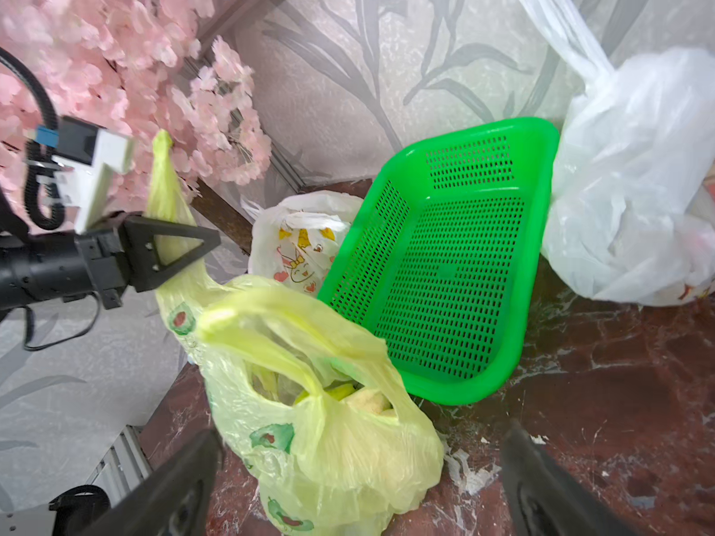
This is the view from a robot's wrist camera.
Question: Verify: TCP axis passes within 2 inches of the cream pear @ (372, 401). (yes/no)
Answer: No.

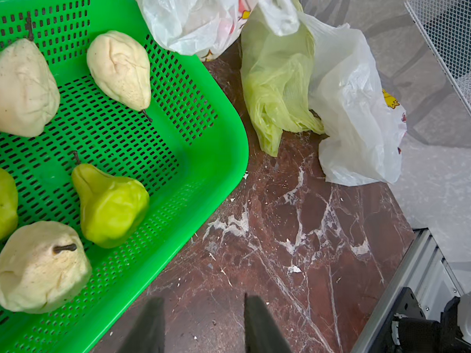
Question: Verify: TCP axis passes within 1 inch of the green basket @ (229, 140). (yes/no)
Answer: No.

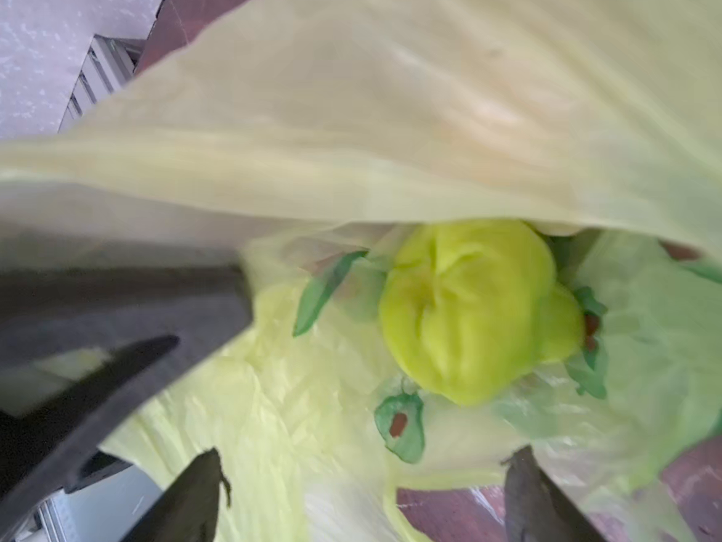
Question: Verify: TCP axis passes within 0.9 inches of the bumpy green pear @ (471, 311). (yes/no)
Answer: No.

